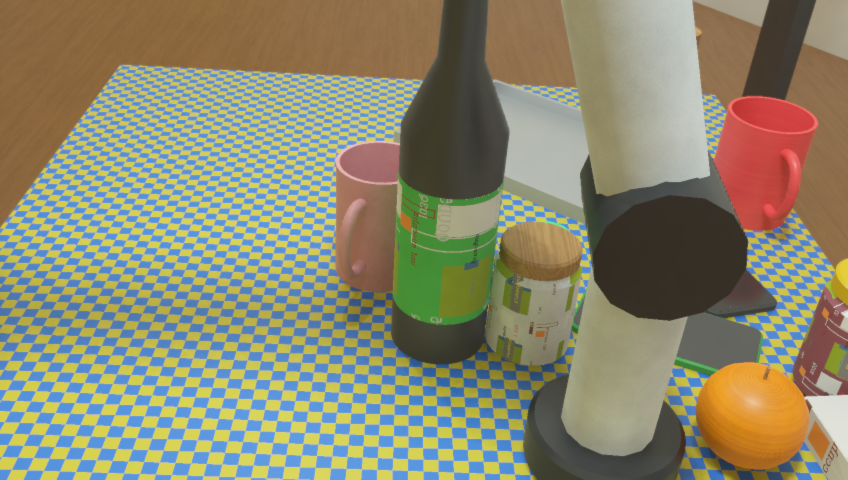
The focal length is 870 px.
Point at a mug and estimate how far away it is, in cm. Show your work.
Location: (367, 214)
Edges: (361, 289), (368, 141)
Size in pixels = √((368 - 361)² + (289 - 141)²) = 148 px
Actual size ≈ 12.7 cm
Depth = focal length × actual size / size in pixels = 870 × 12.7 / 148 = 74.7 cm
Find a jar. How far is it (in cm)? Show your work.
Location: (534, 293)
Edges: (519, 364), (546, 223)
Size in pixels = √((546 - 519)² + (364 - 223)²) = 144 px
Actual size ≈ 11.1 cm
Depth = focal length × actual size / size in pixels = 870 × 11.1 / 144 = 67.1 cm
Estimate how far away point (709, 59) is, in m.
3.13
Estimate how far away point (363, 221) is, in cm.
70.9
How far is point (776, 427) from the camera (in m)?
0.56
